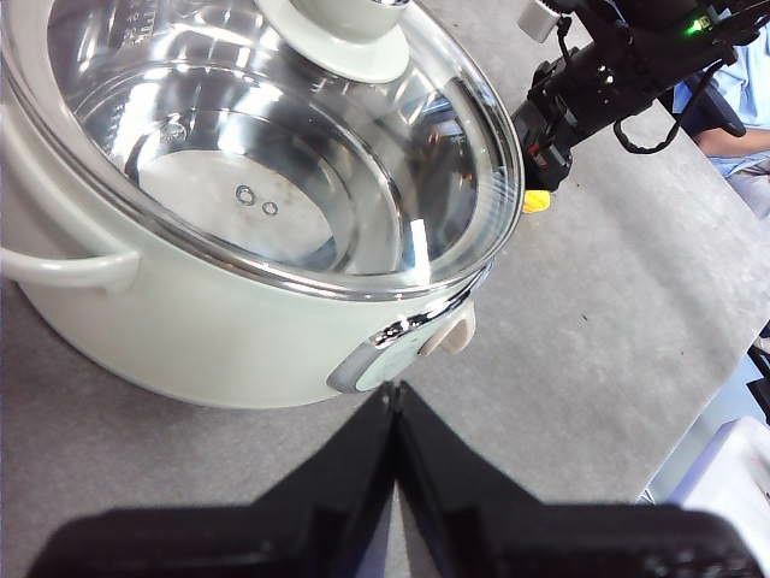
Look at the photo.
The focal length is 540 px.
If the pot at column 255, row 219 were pushed sideways toward the image's middle, would it go right or left?
Answer:
Right
Annotating this image, I draw a line starting at the gripper and ending at the lid. Does it head right or left?
Answer:
Left
Were the pot at column 255, row 219 exchanged with an item placed at the very middle of the picture, in which direction, left or right, would the pot at column 255, row 219 be carried?
Answer:
Right
